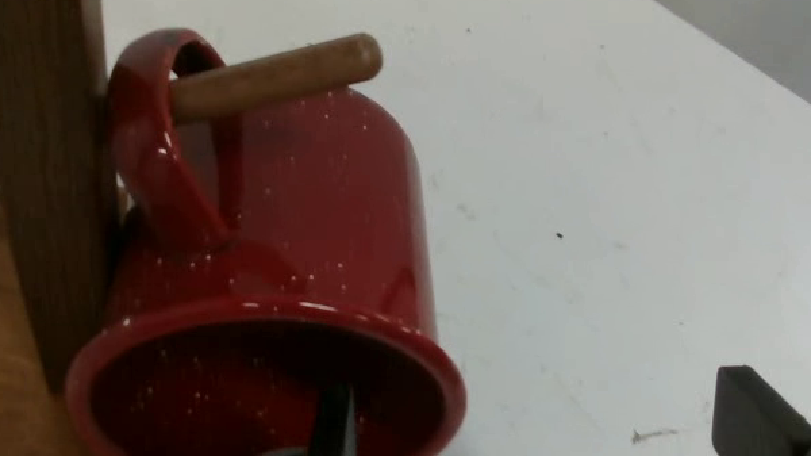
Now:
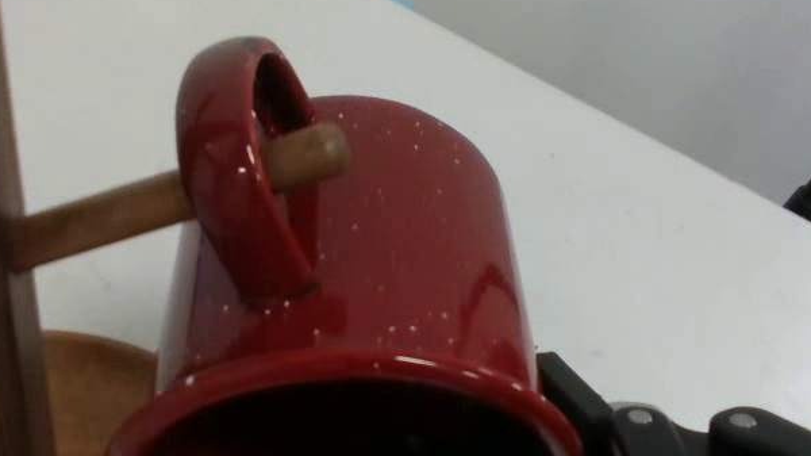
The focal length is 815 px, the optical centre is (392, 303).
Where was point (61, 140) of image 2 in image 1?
[131, 4]
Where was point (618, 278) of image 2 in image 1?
[651, 175]
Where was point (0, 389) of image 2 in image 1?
[87, 238]
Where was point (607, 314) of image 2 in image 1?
[635, 210]
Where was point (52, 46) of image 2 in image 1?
out of view
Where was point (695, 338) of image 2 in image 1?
[717, 240]
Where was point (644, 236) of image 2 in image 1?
[684, 135]
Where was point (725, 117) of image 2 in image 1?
[799, 11]
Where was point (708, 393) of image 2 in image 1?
[721, 291]
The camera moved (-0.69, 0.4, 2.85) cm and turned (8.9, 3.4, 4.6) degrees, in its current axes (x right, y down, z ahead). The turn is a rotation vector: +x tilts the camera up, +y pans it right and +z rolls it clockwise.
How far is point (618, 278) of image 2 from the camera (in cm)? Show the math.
In image 1: (651, 175)
Lens distortion: small
With the camera's turn undone = (651, 175) rotated by (-8.9, -3.4, -4.6) degrees = (590, 286)
Disparity in x = 590 - 618 = -28 px
Pixels from centre = 590 - 392 = 198 px
Depth = (focal length * move right - pixels from centre * move ahead) / disparity = (815 * (-0.69) - 198 * 2.85) / (-28) = (-562.35 - 564.3) / (-28) = -1126.65 / (-28) = 40.2 cm
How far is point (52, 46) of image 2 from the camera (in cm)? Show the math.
In image 1: out of view, so can't triangulate
Estimated depth: about 40.8 cm
